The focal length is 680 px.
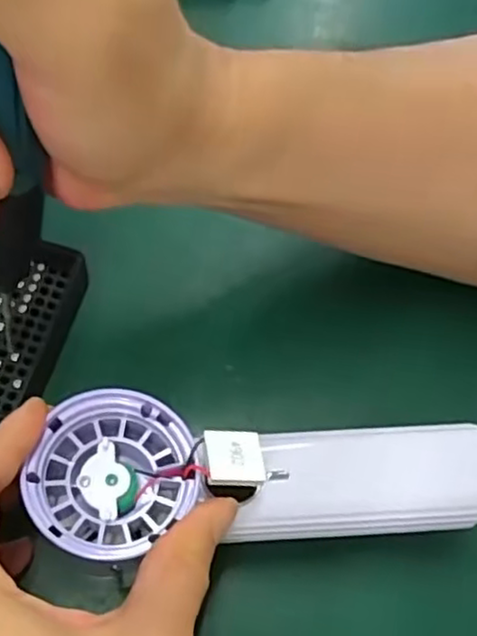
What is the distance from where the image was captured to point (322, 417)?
373 millimetres

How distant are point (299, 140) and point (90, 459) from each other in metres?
0.129

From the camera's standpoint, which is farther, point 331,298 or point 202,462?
point 331,298

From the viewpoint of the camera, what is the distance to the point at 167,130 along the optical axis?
208 mm

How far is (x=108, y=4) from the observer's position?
6.77 inches

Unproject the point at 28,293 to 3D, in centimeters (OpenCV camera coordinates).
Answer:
(-9.8, -1.0, 31.1)

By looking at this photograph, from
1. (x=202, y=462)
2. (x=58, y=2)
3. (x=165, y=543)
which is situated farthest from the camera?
(x=202, y=462)

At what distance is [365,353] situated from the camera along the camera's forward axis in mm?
369

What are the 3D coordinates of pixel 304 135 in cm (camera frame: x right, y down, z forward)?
(1.9, -5.6, 24.3)

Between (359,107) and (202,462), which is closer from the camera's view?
(202,462)

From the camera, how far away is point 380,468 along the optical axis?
0.261 meters

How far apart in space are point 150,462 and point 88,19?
0.461 feet

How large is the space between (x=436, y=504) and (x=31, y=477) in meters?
0.150

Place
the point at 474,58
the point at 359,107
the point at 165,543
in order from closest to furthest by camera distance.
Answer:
the point at 165,543
the point at 359,107
the point at 474,58

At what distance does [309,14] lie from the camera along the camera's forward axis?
1.491 feet

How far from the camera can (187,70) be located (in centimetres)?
20.6

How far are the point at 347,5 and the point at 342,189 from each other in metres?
0.239

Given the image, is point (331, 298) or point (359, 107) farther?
point (331, 298)

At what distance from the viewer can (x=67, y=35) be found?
166 mm

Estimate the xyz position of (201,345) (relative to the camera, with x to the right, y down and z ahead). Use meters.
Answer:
(-0.021, 0.017, 0.364)

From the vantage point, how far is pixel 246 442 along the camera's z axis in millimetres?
239

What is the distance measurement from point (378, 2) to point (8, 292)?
0.295m

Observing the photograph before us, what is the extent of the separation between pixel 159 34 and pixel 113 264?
16.4 cm
